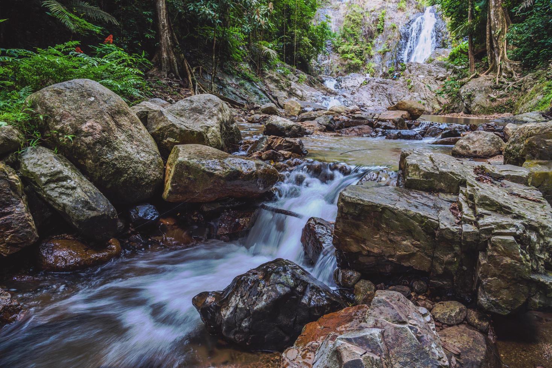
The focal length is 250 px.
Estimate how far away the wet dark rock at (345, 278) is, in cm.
288.9
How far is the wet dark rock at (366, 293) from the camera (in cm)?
269.5
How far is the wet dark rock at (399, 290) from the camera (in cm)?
259.6
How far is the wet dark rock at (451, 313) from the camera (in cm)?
225.6
